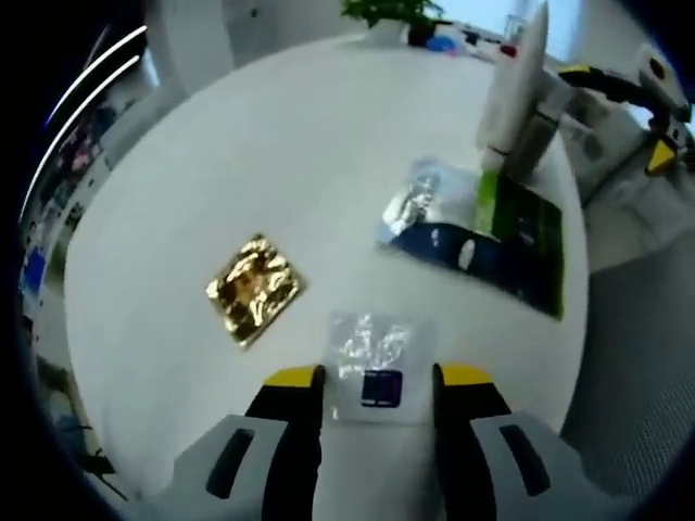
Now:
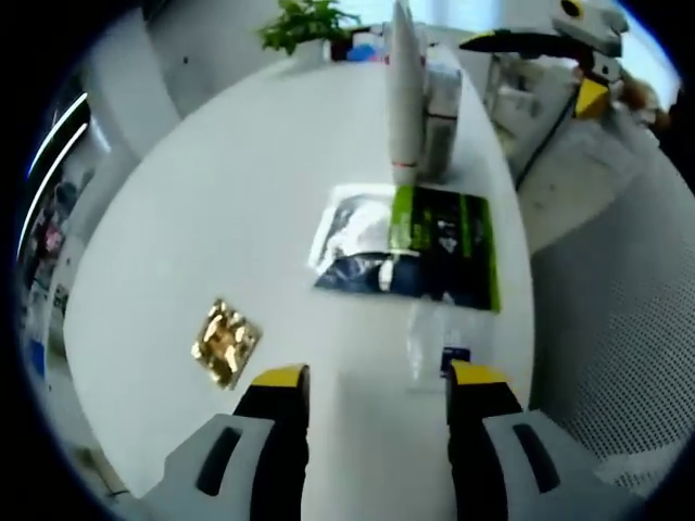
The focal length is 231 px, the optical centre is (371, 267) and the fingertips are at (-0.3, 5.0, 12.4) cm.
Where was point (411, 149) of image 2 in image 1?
[511, 138]
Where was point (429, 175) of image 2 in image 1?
[514, 170]
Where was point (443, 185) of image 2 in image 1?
[525, 184]
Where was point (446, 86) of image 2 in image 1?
[559, 93]
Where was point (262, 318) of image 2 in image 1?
[309, 268]
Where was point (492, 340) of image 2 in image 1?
[550, 345]
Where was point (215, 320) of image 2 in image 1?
[248, 258]
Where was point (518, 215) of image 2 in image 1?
[583, 235]
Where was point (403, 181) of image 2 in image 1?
[491, 168]
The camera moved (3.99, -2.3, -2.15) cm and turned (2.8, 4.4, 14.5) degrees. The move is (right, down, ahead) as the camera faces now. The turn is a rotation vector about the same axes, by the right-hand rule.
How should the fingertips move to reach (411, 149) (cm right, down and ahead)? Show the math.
Match in image 1: (511, 138)
Lens distortion: too large to triangulate
Depth by eye: about 18.1 cm
Right of the camera: about 3.5 cm
Down from the camera: about -10.3 cm
From the fingertips = (right, down, depth) - fingertips = (3.5, -10.3, 18.1) - (-0.3, 5.0, 12.4) = (3.8, -15.3, 5.7) cm
Between the fingers? no
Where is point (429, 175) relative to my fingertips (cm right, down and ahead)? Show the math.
Match in image 1: (514, 170)
Lens distortion: too large to triangulate
Depth by eye: about 21.1 cm
Right of the camera: about 5.8 cm
Down from the camera: about -9.1 cm
From the fingertips = (right, down, depth) - fingertips = (5.8, -9.1, 21.1) - (-0.3, 5.0, 12.4) = (6.1, -14.1, 8.7) cm
Between the fingers? no
